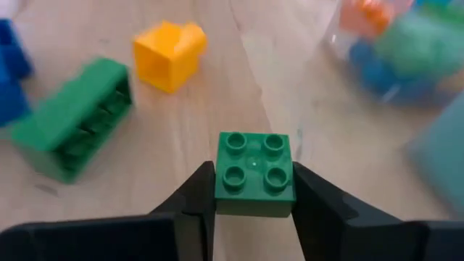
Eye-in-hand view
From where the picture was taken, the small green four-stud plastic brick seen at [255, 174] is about 9 centimetres away.
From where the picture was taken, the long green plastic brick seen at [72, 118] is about 10 centimetres away.
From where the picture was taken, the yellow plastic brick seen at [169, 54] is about 15 centimetres away.
